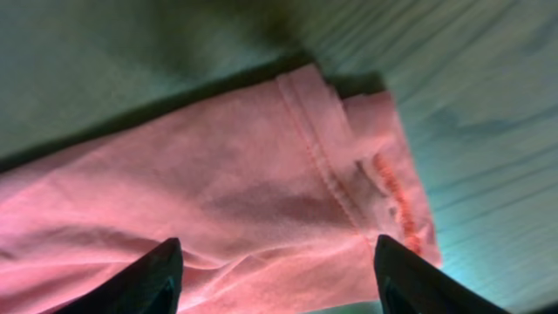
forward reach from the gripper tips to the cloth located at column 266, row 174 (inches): 2.4
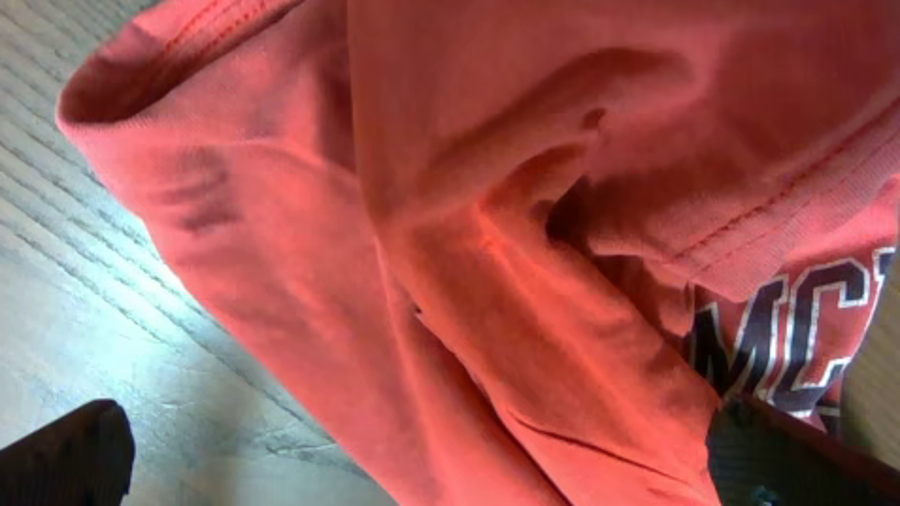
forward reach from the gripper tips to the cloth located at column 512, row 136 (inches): 2.3
